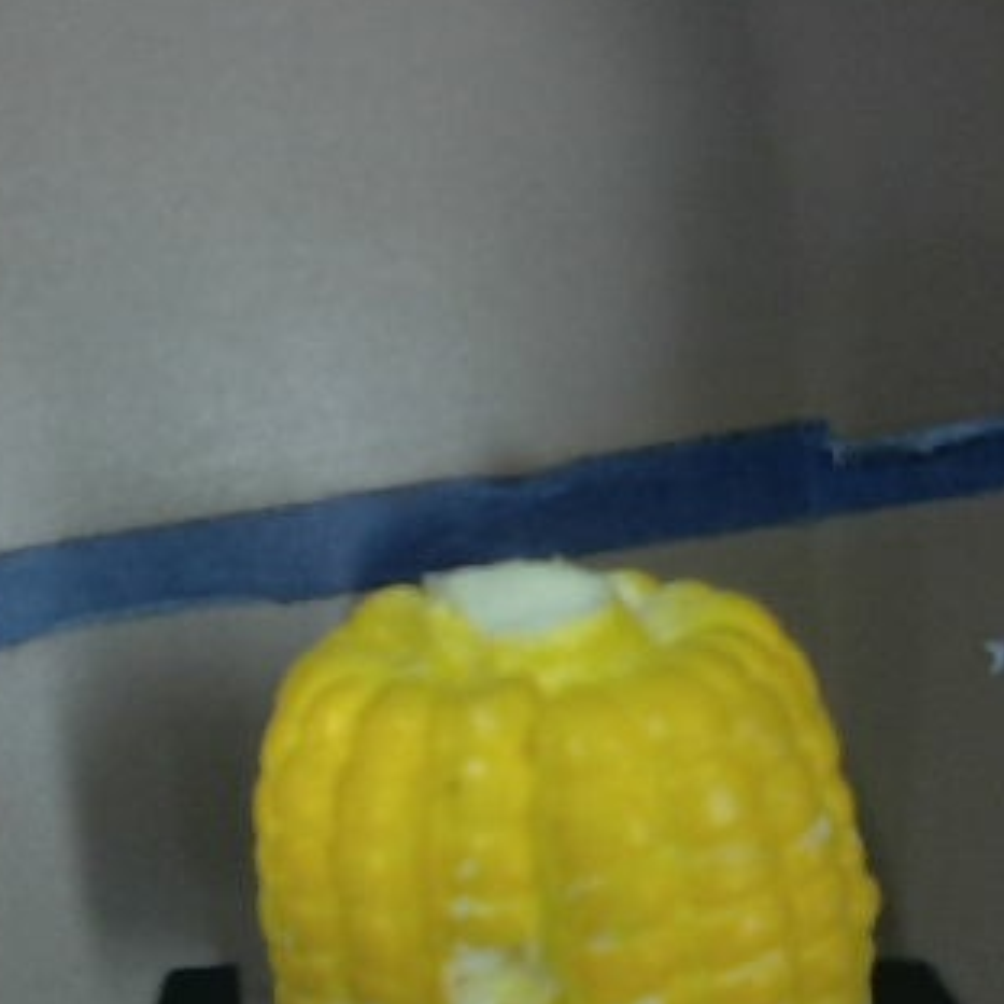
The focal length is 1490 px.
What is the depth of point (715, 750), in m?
0.11
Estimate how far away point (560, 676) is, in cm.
11.4
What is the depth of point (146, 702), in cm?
16.2
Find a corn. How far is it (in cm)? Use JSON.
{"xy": [569, 892], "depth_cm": 10.5}
